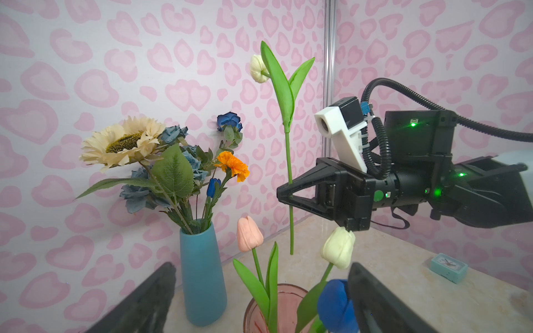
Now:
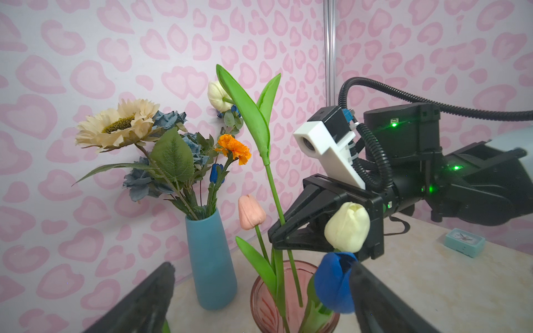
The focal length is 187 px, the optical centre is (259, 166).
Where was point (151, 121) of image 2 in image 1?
[156, 141]
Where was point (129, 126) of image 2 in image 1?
[135, 145]
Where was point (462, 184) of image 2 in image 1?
moved
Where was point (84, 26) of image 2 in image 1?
[93, 36]
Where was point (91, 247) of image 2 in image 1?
[80, 256]
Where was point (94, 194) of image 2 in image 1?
[88, 201]
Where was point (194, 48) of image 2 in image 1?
[199, 63]
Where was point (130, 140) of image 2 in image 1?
[135, 159]
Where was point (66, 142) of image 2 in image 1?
[64, 148]
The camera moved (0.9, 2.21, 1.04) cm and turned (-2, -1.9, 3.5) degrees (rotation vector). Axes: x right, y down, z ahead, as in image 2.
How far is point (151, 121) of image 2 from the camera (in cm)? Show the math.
In image 1: (156, 141)
Lens distortion: small
Without the rotation = (156, 141) rotated by (2, 1.9, -3.5) degrees = (162, 141)
Disparity in y = 141 - 121 = 20 px
Pixels from centre = 141 - 166 = -25 px
Depth = (focal length · move down - pixels from centre · move ahead) / disparity = (187 · 2.21 - (-25) · 1.04) / 20 = (413.27 - (-26)) / 20 = 439.27 / 20 = 22.0 cm
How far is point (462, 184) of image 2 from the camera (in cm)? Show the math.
In image 1: it moved, so can't triangulate
Depth by eye ≈ 18.9 cm
